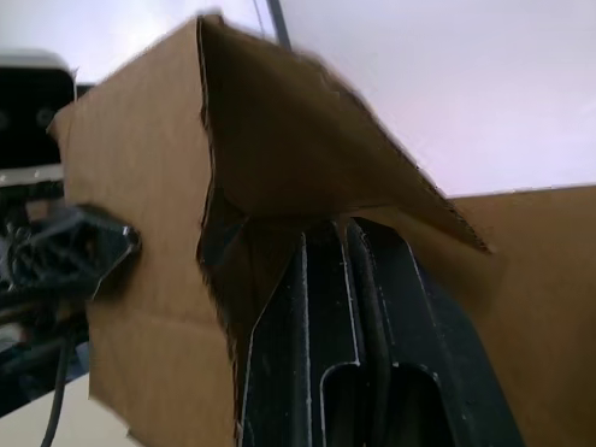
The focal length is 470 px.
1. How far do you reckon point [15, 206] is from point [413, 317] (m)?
0.164 meters
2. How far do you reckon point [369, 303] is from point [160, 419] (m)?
0.078 meters
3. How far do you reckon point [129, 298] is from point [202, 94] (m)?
0.073 meters
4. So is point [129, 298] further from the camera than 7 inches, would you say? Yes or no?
no
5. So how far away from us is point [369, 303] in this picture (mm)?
67 millimeters
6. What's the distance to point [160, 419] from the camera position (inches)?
4.7 inches
